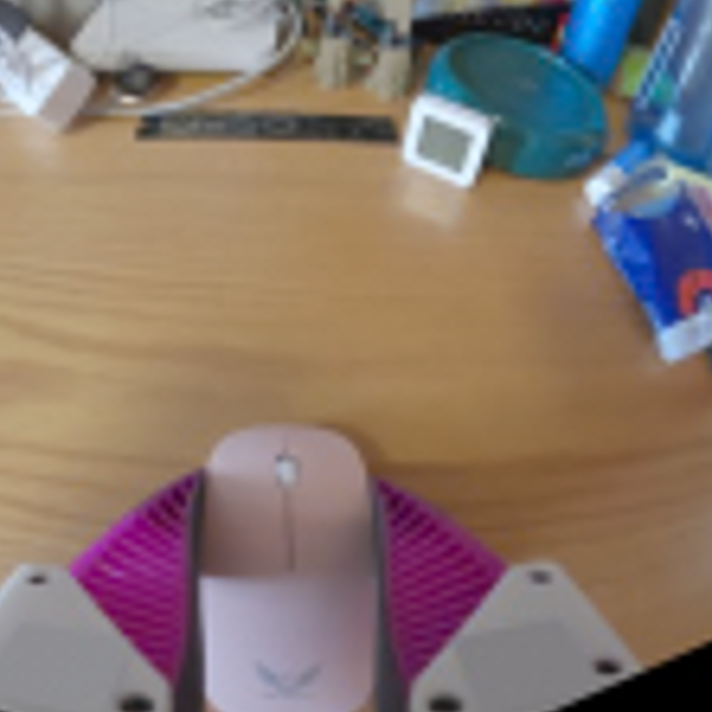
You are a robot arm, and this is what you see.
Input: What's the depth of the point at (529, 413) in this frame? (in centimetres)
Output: The depth is 24.0 cm.
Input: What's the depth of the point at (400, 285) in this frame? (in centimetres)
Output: The depth is 26.6 cm.
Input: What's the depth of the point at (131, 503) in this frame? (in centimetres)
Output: The depth is 19.7 cm.
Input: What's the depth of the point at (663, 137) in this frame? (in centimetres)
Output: The depth is 34.0 cm.
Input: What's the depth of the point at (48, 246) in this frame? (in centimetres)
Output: The depth is 25.0 cm.
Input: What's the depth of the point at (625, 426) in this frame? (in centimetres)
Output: The depth is 24.2 cm.
